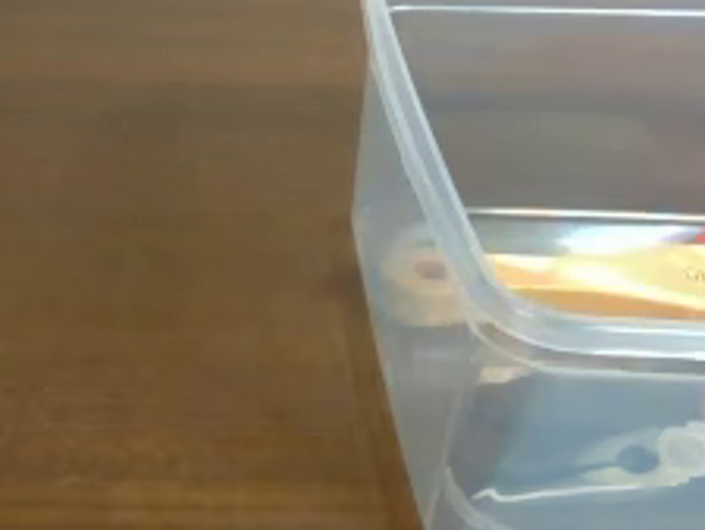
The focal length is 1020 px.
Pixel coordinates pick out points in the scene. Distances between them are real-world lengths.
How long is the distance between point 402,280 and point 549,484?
6.9cm

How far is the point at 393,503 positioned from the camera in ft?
1.001

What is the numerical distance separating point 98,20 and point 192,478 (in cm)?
30.6

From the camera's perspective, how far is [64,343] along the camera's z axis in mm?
334

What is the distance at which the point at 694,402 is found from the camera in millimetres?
240

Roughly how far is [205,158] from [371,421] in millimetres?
155

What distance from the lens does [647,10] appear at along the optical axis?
379 mm

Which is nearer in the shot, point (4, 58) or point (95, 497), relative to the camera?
point (95, 497)

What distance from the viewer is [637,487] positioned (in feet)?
0.877

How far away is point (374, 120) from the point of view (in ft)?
1.063

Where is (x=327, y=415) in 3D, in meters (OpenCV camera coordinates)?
(-0.009, 0.048, 0.327)

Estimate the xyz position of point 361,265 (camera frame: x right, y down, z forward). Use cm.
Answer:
(0.2, 0.0, 38.6)

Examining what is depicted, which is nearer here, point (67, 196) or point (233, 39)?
point (67, 196)

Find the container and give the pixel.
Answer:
(408, 268)

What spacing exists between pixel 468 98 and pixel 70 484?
0.662 feet

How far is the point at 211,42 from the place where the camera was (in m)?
0.515

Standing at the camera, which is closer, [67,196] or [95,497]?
[95,497]

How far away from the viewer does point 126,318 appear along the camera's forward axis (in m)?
0.347

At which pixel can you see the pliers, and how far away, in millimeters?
(690,456), 258 millimeters
